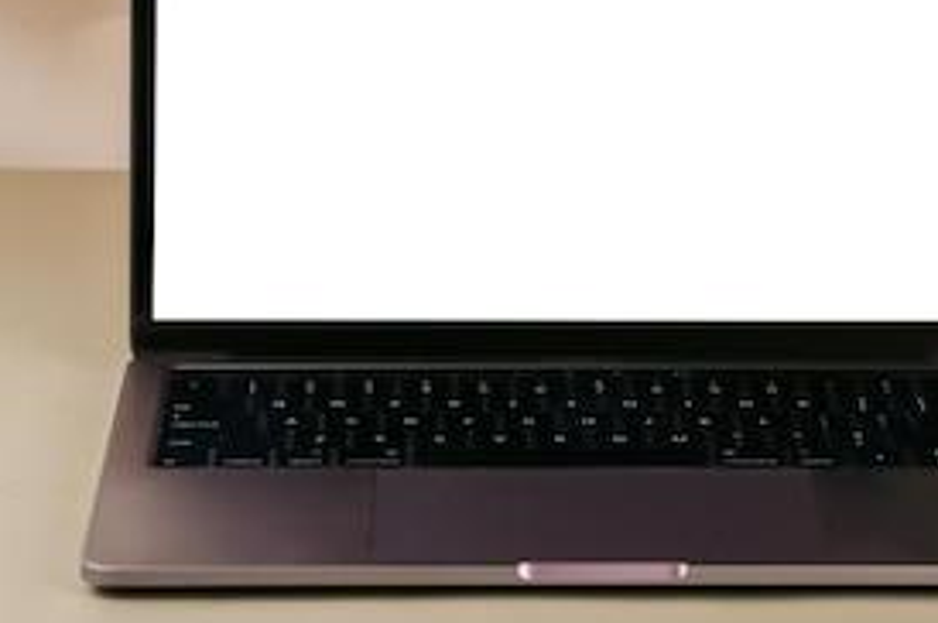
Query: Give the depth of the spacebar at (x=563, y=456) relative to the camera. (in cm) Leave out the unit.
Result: 147
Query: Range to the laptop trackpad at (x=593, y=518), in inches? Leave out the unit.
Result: 56
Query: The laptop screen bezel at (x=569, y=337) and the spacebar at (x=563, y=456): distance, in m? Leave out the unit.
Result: 0.07
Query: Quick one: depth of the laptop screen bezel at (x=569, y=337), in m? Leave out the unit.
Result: 1.53
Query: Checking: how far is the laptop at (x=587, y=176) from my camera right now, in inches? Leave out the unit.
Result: 60
